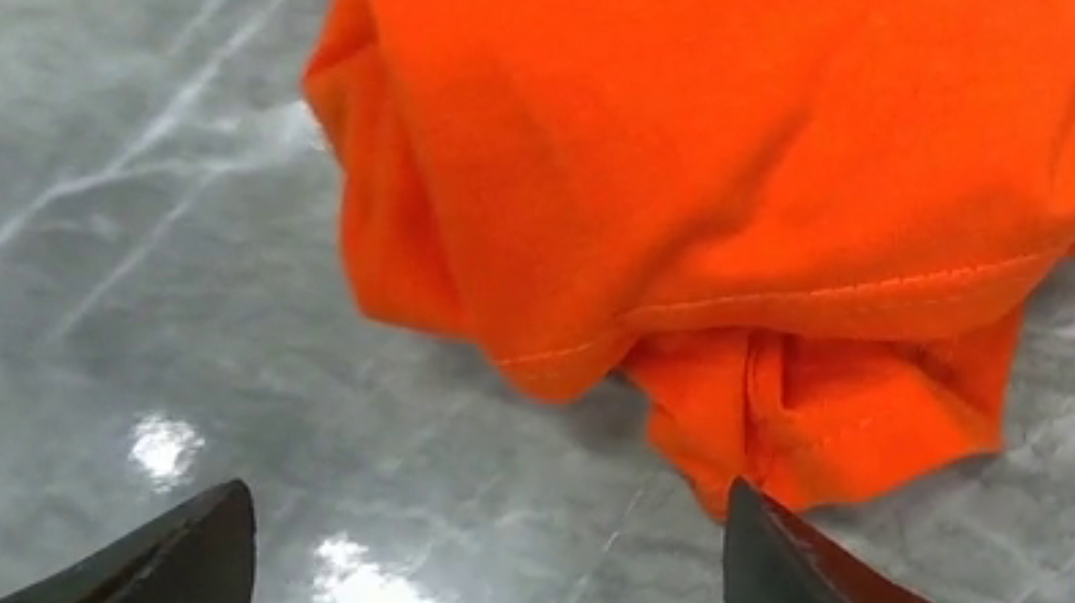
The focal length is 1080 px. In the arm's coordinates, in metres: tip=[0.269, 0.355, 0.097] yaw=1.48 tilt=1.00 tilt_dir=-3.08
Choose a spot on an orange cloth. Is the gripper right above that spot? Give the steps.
Orange cloth: at (746, 53)
Spot straight below the gripper: (590, 510)
Error right in the picture ≈ 0.037 m
Error up in the picture ≈ 0.068 m
Picture right, in the arm's axes = (cos(yaw), sin(yaw)) = (cos(1.48), sin(1.48)) = (0.091, 0.996)
Picture up, in the arm's axes = (-sin(yaw), cos(yaw)) = (-0.996, 0.091)
Move = error right · picture right + error up · picture up = 0.037 · (0.091, 0.996) + 0.068 · (-0.996, 0.091) = (-0.064, 0.043) m
Goal = tip + move = (0.269, 0.355) + (-0.064, 0.043) = (0.205, 0.398) m
Distance to move = √((-0.064)² + 0.043²) = 0.077 m
Lined up (within 0.02 m)? 0.077 ≥ 0.02, so no
